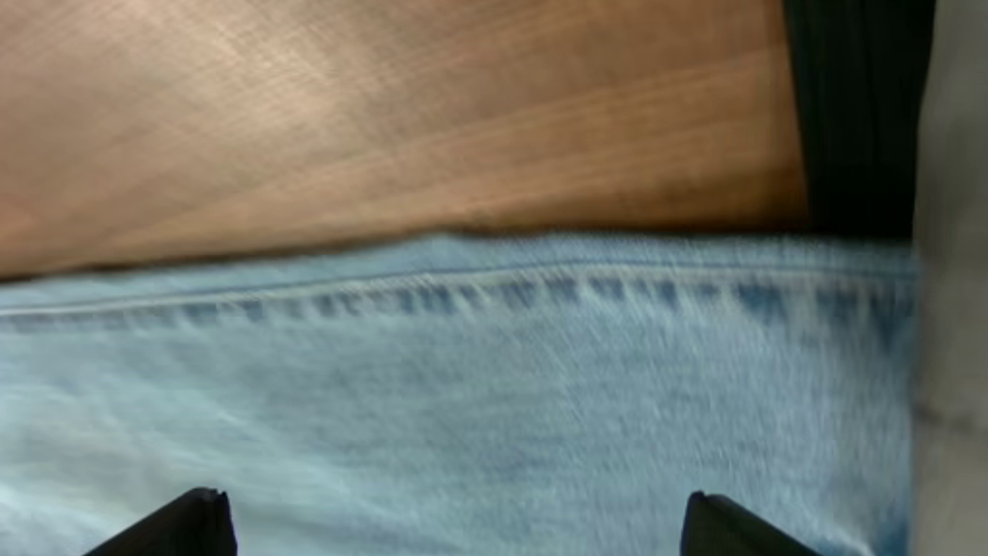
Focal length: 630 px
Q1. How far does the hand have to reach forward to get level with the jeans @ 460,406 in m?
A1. 0.088

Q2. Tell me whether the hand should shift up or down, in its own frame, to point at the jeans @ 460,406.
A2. down

